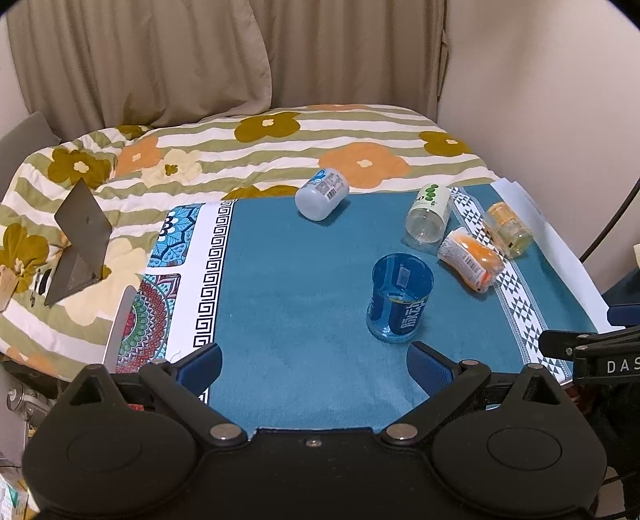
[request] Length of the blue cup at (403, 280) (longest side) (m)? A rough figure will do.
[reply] It's about 0.10 meters long.
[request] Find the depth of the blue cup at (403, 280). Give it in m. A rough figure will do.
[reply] Estimated at 0.34 meters.
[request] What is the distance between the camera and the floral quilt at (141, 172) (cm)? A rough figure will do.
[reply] Roughly 96 centimeters from the viewpoint.
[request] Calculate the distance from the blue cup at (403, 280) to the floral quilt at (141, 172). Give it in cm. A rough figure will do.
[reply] About 108 centimeters, straight-line.
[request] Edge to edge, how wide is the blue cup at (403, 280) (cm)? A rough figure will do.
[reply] Something like 5 centimeters.
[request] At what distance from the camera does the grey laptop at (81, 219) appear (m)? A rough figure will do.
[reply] Estimated at 0.60 meters.
